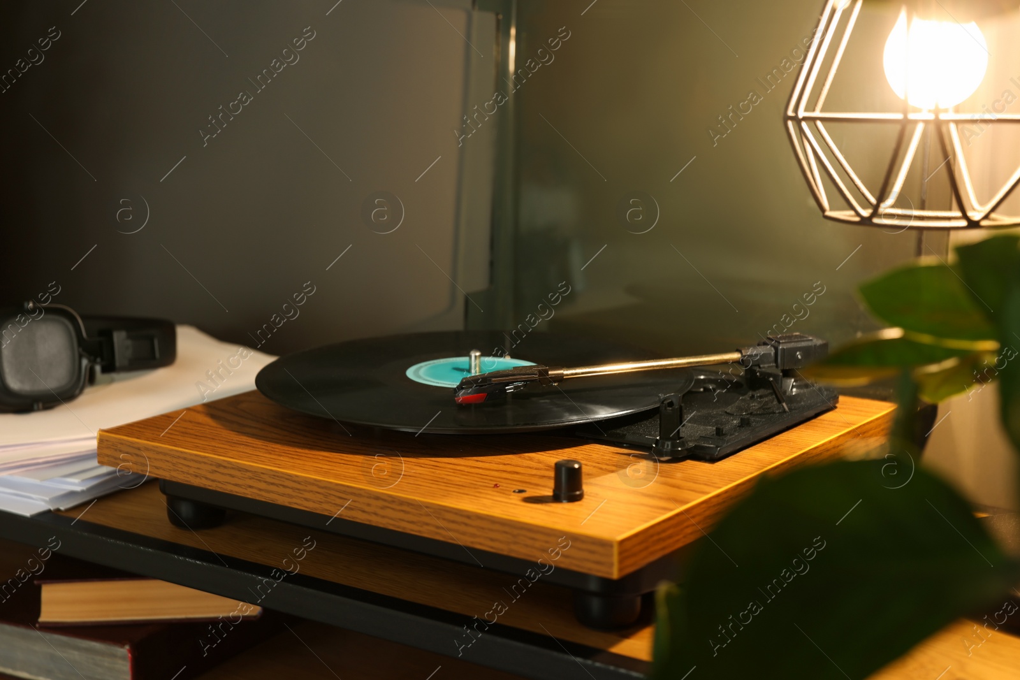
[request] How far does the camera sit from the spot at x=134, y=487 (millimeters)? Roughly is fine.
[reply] 1075
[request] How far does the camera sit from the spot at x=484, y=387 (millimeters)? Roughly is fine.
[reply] 941
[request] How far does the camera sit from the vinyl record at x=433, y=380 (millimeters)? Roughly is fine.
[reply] 1051
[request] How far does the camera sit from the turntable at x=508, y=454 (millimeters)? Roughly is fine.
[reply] 920
